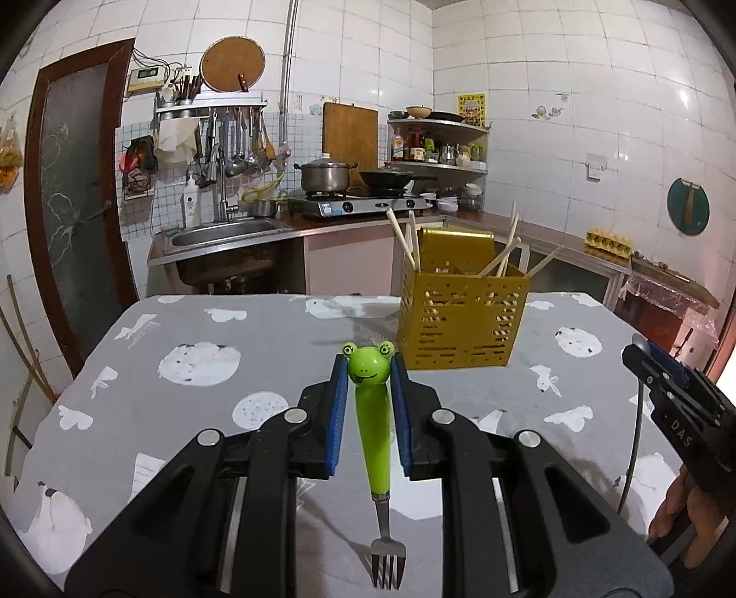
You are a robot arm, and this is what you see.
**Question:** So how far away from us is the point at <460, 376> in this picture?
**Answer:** Approximately 337 millimetres.

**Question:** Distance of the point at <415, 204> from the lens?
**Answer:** About 1531 millimetres from the camera.

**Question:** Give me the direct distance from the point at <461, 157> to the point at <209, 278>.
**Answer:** The distance is about 1746 millimetres.

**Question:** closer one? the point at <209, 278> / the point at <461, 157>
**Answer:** The point at <209, 278>, it seems.

